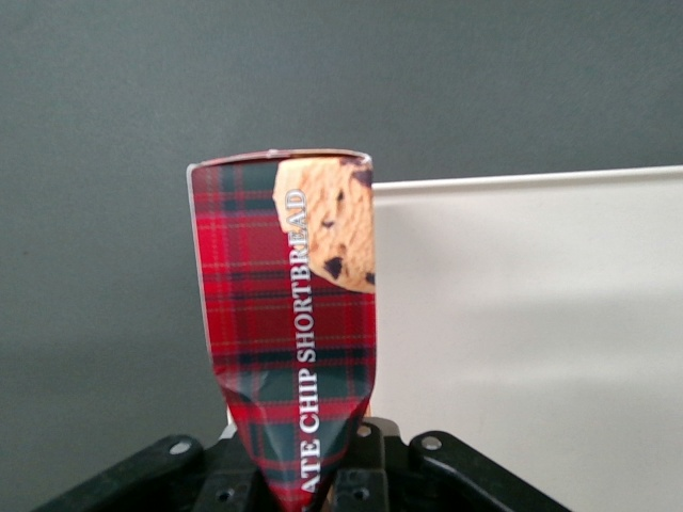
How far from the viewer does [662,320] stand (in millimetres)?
233

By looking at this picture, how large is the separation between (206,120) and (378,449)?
0.197m

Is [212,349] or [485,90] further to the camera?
[485,90]

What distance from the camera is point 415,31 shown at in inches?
8.69

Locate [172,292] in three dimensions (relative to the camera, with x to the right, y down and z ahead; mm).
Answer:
(-102, 18, 244)

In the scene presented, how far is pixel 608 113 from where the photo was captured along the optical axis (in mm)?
223

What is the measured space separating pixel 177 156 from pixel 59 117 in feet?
0.231

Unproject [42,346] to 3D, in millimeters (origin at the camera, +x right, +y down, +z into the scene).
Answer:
(-184, 52, 251)

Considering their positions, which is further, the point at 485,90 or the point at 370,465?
the point at 485,90

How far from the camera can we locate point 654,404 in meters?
0.238

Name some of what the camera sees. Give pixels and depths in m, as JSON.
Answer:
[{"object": "box", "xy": [288, 309], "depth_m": 0.089}]

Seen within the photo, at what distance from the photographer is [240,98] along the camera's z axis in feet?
0.749

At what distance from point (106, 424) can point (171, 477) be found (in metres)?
0.194

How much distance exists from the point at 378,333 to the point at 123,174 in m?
0.173

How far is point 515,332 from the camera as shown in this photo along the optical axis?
0.238m

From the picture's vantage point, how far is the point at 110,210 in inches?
9.41

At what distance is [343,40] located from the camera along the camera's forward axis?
222mm
